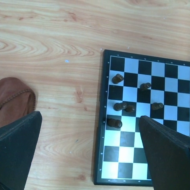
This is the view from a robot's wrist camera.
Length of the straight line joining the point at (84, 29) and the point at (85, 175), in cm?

About 31.7 cm.

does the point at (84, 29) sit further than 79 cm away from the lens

no

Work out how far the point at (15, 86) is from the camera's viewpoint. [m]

Somewhere near 0.315 m.

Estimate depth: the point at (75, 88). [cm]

I'd say 36.8 cm.

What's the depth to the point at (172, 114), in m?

It's roughly 0.379 m from the lens.

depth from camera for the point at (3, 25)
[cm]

35.9 cm or so.

